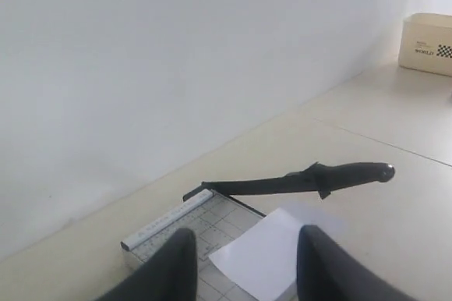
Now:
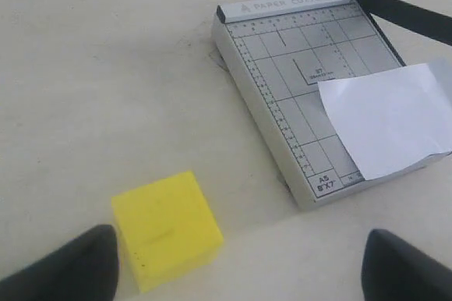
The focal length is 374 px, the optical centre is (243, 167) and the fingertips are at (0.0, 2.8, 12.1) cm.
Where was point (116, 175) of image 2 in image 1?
out of view
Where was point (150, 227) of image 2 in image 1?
out of view
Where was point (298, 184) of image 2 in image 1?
out of view
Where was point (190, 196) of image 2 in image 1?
out of view
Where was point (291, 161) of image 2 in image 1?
out of view
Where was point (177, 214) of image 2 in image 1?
out of view
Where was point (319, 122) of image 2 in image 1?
[220, 282]
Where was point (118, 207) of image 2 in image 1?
out of view
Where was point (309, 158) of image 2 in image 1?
out of view
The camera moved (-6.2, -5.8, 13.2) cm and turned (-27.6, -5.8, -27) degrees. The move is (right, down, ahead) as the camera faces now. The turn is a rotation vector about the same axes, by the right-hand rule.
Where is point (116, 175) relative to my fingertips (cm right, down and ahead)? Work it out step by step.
Match in image 1: out of view, so can't triangulate
Depth by eye ≈ 32.9 cm
Right of the camera = (x - centre x) · depth / focal length = (116 - 243) · 32.9 / 374 = -11.2 cm
Down from the camera = (y - centre y) · depth / focal length = (175 - 167) · 32.9 / 374 = 0.7 cm
Offset = (right, down, depth) - fingertips = (-11.2, 0.7, 32.9) - (0.0, 2.8, 12.1) = (-11.2, -2.1, 20.8) cm
Between the fingers? no
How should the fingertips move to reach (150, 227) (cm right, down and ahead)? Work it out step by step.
Match in image 1: out of view, so can't triangulate
Depth by eye ≈ 25.6 cm
Right of the camera = (x - centre x) · depth / focal length = (150 - 243) · 25.6 / 374 = -6.4 cm
Down from the camera = (y - centre y) · depth / focal length = (227 - 167) · 25.6 / 374 = 4.1 cm
Offset = (right, down, depth) - fingertips = (-6.4, 4.1, 25.6) - (0.0, 2.8, 12.1) = (-6.4, 1.3, 13.5) cm
Between the fingers? no
